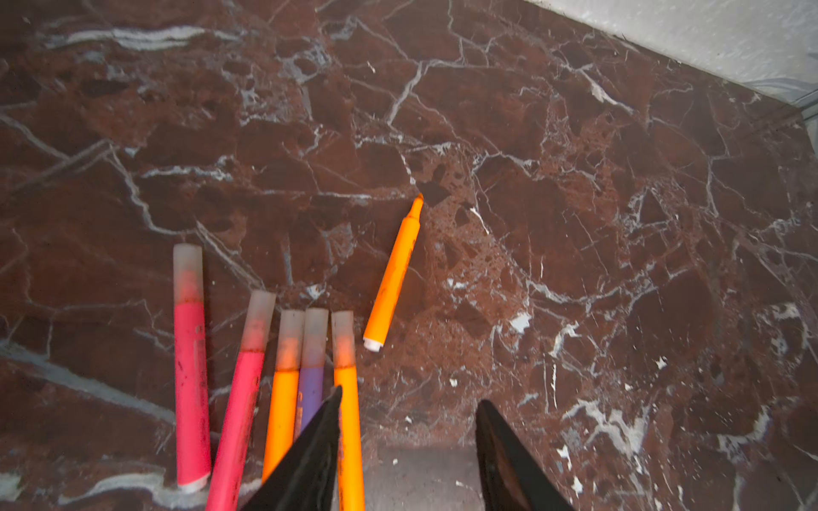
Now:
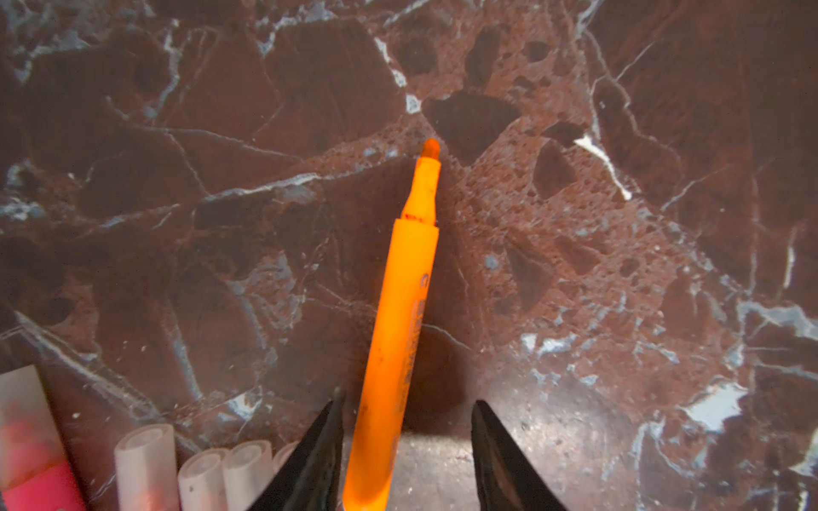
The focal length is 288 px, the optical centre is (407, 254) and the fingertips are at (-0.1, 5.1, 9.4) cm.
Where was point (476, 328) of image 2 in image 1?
[429, 272]
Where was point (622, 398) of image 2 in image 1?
[486, 313]
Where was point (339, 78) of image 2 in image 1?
[385, 164]
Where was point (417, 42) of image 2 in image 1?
[416, 160]
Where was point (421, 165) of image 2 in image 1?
[416, 200]
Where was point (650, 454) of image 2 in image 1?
[497, 340]
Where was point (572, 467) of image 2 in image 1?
[465, 342]
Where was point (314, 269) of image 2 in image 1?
[362, 233]
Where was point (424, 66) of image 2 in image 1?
[418, 169]
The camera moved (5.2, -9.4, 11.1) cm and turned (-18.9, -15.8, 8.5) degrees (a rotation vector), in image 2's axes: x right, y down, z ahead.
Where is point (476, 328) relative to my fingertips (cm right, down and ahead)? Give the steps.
Same point in image 1: (429, 272)
Lens distortion: small
Without the rotation = (429, 272) rotated by (18.9, 15.8, -8.5) degrees = (511, 162)
Disparity in y = 162 - 328 = -166 px
Pixels from centre = 162 - 254 = -92 px
Depth = (focal length · move down - pixels from centre · move ahead) / disparity = (288 · (-9.4) - (-92) · 11.1) / (-166) = (-2707.2 - (-1021.2)) / (-166) = -1686 / (-166) = 10.2 cm
Right of the camera = (x - centre x) · depth / focal length = (476 - 407) · 10.2 / 288 = 2.4 cm
Down from the camera = (y - centre y) · depth / focal length = (328 - 254) · 10.2 / 288 = 2.6 cm
Offset = (right, down, depth) - fingertips = (2.4, 2.6, 10.2) - (-0.1, 5.1, 9.4) = (2.5, -2.5, 0.8) cm
Between the fingers? no
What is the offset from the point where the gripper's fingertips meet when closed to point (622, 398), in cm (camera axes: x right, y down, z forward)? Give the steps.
Same point in image 1: (486, 313)
Lens distortion: small
Without the rotation = (486, 313) rotated by (18.9, 15.8, -8.5) degrees = (582, 198)
Disparity in y = 198 - 398 = -200 px
Pixels from centre = 198 - 254 = -56 px
Depth = (focal length · move down - pixels from centre · move ahead) / disparity = (288 · (-9.4) - (-56) · 11.1) / (-200) = (-2707.2 - (-621.6)) / (-200) = -2085.6 / (-200) = 10.4 cm
Right of the camera ≈ 7.8 cm
Down from the camera ≈ 4.9 cm
Offset = (right, down, depth) - fingertips = (7.8, 4.9, 10.4) - (-0.1, 5.1, 9.4) = (7.9, -0.2, 1.0) cm
Between the fingers? no
